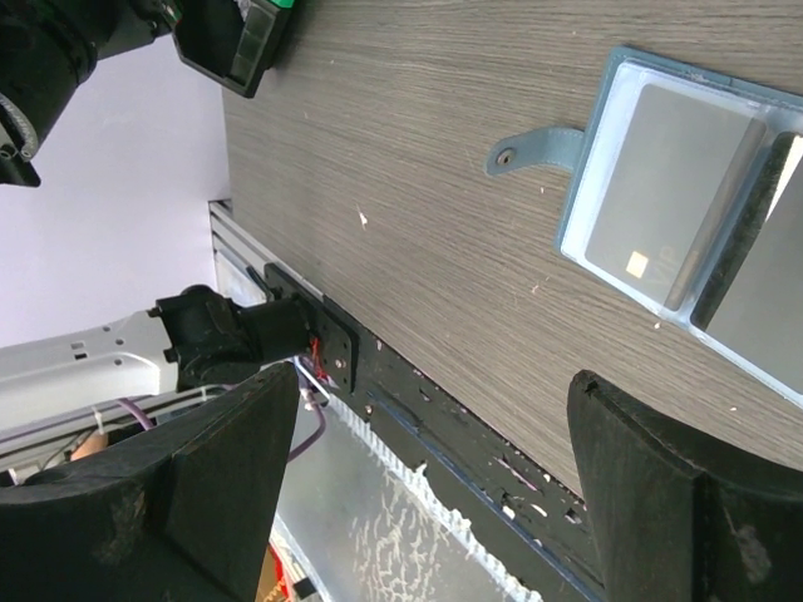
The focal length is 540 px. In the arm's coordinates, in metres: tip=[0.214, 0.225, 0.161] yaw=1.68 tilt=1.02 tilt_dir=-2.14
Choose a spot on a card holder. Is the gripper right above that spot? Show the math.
Card holder: at (771, 212)
Spot straight below the gripper: (690, 287)
Offset right in the image ≈ 0.027 m
Offset up in the image ≈ 0.035 m
Image right, in the arm's axes = (cos(yaw), sin(yaw)) = (cos(1.68), sin(1.68)) = (-0.109, 0.994)
Image up, in the arm's axes = (-sin(yaw), cos(yaw)) = (-0.994, -0.109)
Move = offset right · image right + offset up · image up = 0.027 · (-0.109, 0.994) + 0.035 · (-0.994, -0.109) = (-0.038, 0.023) m
Goal = tip + move = (0.214, 0.225) + (-0.038, 0.023) = (0.176, 0.248) m
Length of the move = √((-0.038)² + 0.023²) = 0.044 m
Lined up (within 0.02 m)? 0.044 ≥ 0.02, so no
